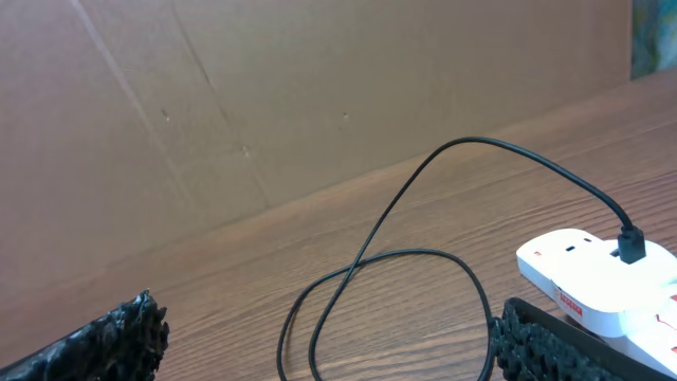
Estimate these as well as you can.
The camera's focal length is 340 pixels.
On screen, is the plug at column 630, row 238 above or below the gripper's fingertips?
The plug at column 630, row 238 appears above the gripper's fingertips in the camera image.
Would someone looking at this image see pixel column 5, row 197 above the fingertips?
Yes.
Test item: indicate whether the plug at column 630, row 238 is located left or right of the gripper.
Hmm, right.
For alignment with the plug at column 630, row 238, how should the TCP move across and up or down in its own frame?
Go 18.6 cm to the right and 4.7 cm down.
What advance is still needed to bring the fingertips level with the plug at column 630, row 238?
Still 11.2 cm.
